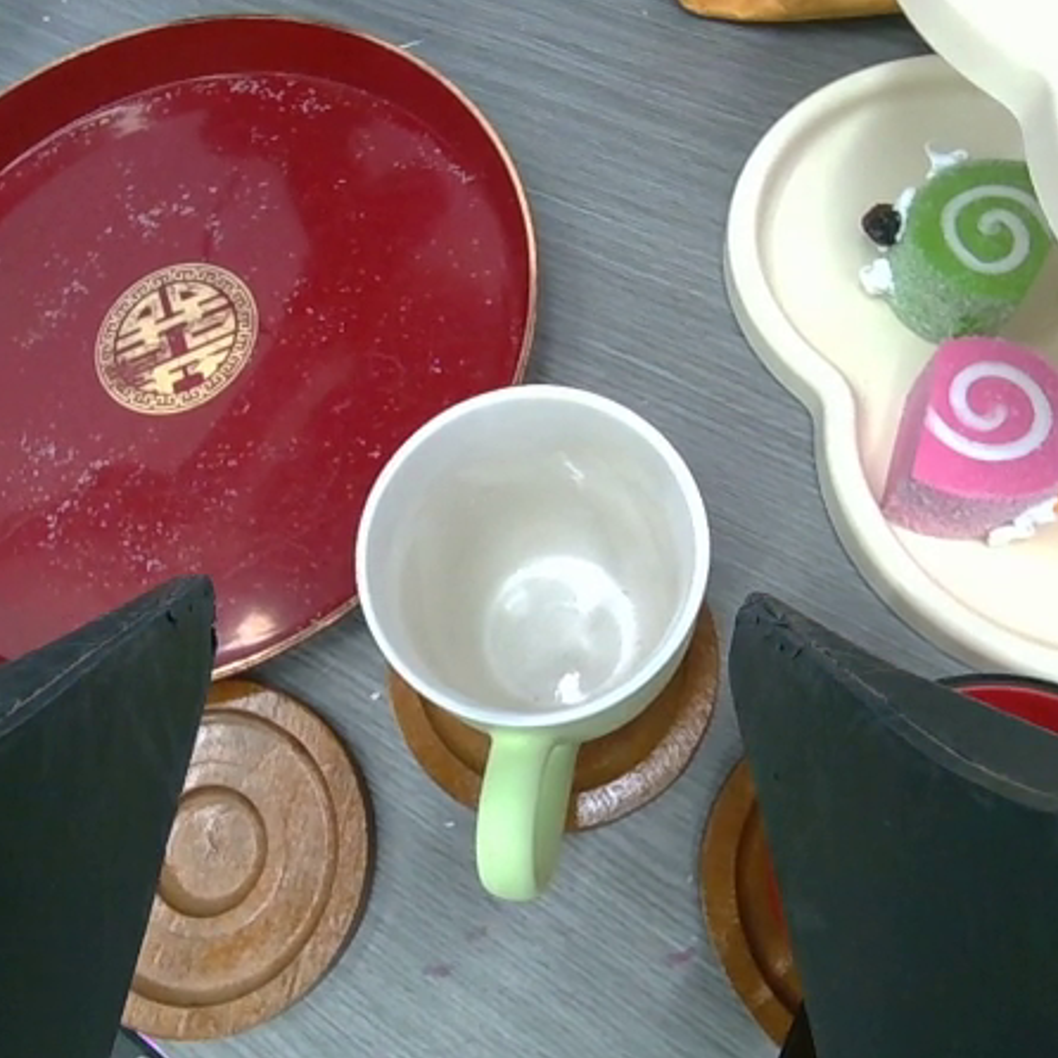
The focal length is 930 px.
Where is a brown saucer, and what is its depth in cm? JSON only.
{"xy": [266, 867], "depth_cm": 29.5}
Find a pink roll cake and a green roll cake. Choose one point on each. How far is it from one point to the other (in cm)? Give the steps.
Pink roll cake: at (992, 440), depth ≈ 27.8 cm
Green roll cake: at (966, 243), depth ≈ 30.3 cm
Offset in the image plane ≈ 6.7 cm
Depth offset = 30.3 − 27.8 = 2.5 cm
Total distance = √(offset in the image plane² + depth offset²) = √(6.7² + 2.5²) = 7.2 cm
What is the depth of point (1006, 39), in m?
0.195
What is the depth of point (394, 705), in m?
0.305
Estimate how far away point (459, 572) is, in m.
0.275
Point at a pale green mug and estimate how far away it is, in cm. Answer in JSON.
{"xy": [534, 539], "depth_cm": 29.3}
